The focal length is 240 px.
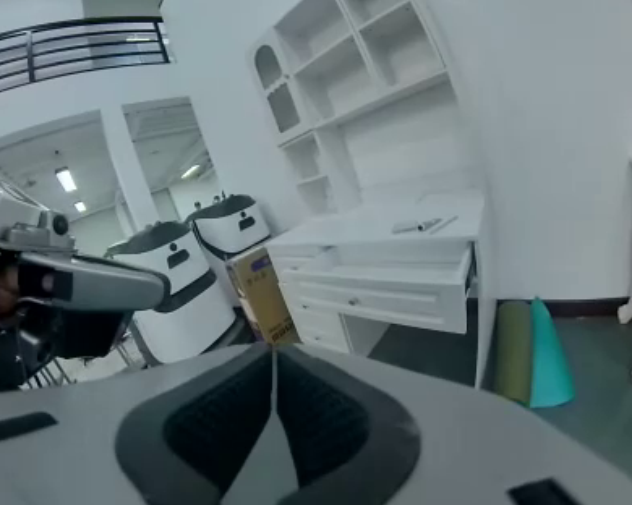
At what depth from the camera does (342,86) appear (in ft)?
4.02

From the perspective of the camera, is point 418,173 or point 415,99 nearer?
point 415,99

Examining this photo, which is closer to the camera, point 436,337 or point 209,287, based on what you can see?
point 436,337

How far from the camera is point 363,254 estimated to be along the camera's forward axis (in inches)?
41.00

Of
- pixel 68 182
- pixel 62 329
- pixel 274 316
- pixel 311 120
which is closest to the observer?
pixel 62 329

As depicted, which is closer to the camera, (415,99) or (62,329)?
(62,329)

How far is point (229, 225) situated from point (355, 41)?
142.2 centimetres

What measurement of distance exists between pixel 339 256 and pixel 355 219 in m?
0.22

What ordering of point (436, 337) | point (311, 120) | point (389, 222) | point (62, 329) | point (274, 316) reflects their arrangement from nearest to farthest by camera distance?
1. point (62, 329)
2. point (389, 222)
3. point (311, 120)
4. point (436, 337)
5. point (274, 316)

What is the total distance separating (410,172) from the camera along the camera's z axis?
125.8 centimetres

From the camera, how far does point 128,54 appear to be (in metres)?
1.75

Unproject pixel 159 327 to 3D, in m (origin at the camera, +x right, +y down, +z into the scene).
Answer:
(-0.917, 0.482, 1.273)

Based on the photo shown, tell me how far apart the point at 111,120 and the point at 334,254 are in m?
2.42

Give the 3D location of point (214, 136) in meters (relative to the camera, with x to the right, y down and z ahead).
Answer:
(-1.017, -1.186, 2.181)

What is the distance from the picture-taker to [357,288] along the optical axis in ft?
2.38

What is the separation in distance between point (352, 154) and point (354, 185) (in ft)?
0.62

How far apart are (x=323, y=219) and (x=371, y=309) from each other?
802mm

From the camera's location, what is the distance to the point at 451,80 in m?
0.75

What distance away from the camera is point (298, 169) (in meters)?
1.48

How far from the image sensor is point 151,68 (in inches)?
71.91

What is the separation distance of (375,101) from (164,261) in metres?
1.40

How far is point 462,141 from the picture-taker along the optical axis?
1034mm

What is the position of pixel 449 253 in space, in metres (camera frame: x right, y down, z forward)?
(0.456, 0.010, 0.811)
